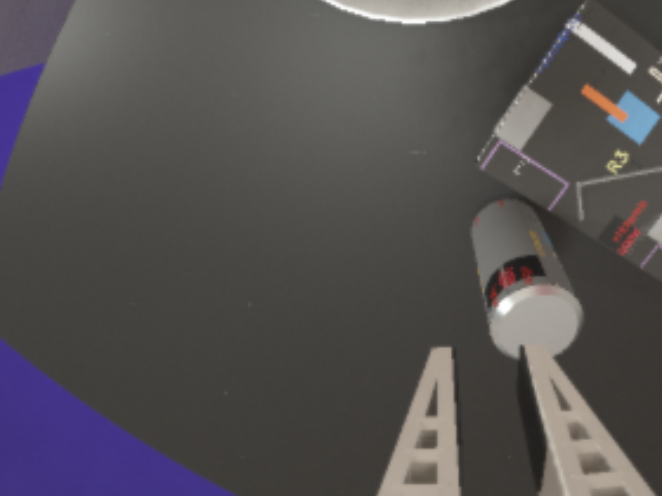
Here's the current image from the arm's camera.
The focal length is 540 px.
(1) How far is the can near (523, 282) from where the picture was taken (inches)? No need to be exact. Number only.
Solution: 11
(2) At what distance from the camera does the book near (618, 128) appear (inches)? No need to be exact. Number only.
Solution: 13
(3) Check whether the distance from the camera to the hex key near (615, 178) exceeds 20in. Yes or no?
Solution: No.
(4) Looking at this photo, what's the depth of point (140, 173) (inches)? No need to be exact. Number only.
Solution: 17
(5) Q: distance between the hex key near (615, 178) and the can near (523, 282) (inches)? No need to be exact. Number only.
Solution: 6
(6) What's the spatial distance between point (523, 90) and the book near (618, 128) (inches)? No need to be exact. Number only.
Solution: 3
